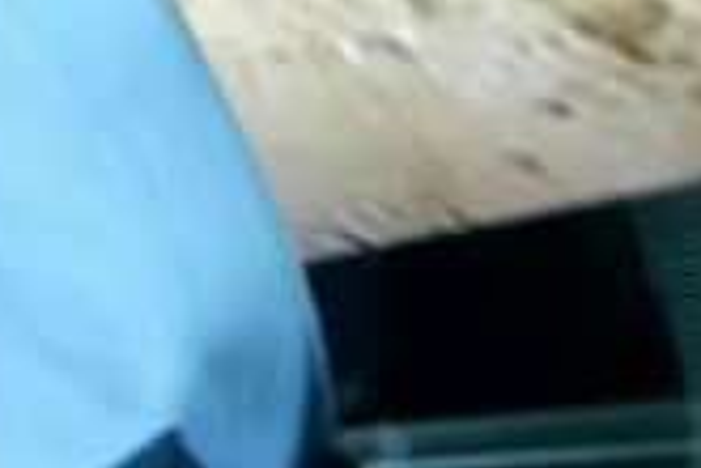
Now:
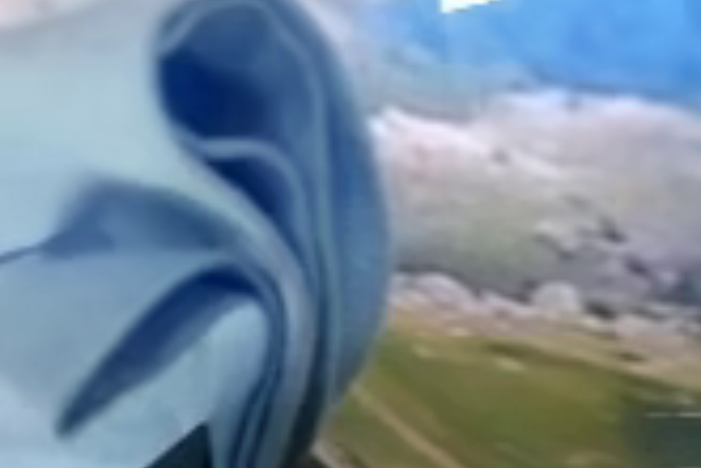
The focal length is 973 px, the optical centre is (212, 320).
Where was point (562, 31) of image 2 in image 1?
out of view
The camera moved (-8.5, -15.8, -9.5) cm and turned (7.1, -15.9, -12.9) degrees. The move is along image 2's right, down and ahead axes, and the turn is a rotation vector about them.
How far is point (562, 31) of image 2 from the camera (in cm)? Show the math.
Same point in image 1: out of view, so can't triangulate
Depth by eye ≈ 12.6 cm
